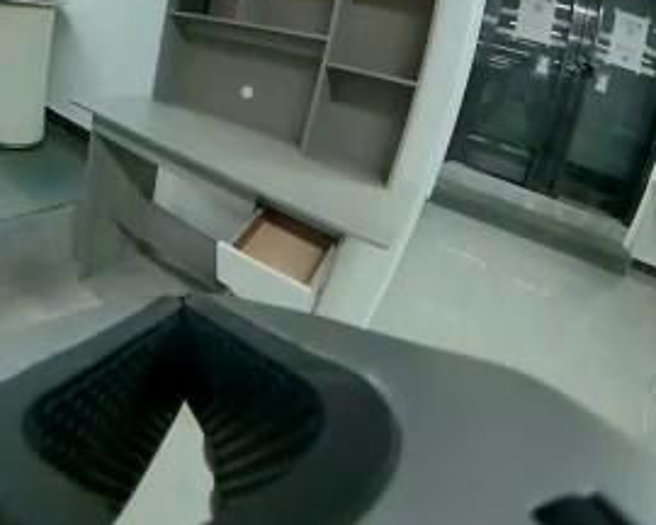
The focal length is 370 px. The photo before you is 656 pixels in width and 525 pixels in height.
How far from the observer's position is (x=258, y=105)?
1125 mm

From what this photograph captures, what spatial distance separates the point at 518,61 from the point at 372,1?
8.980 ft

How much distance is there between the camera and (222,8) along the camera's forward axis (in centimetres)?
97.9

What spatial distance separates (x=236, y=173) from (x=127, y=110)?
48.9cm

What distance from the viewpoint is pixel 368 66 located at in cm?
96.6

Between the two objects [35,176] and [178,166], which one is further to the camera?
[35,176]

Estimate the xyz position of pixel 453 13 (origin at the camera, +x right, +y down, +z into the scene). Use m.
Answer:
(0.376, -0.601, 0.857)

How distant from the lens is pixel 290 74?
1.045 meters

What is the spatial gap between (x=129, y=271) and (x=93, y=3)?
1288 millimetres

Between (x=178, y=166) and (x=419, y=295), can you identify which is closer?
(x=178, y=166)

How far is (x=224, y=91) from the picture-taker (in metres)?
1.137

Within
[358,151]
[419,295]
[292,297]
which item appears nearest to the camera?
[292,297]

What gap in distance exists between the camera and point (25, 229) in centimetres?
99.3

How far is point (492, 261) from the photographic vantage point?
255.6 centimetres

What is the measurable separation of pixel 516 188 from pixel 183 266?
3.041 m

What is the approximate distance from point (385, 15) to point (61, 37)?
1.669 m

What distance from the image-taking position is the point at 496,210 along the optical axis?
323.5 cm

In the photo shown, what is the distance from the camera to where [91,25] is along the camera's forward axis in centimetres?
121.7

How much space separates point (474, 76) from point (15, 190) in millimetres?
3544

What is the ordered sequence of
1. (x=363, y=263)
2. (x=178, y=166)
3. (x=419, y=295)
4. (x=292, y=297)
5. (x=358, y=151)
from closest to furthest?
(x=292, y=297) < (x=178, y=166) < (x=358, y=151) < (x=363, y=263) < (x=419, y=295)

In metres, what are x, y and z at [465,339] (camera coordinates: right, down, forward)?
(0.602, 0.347, 1.782)

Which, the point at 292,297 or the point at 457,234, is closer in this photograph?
the point at 292,297

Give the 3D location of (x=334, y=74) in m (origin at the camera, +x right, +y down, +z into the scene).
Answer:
(0.044, -0.512, 0.971)
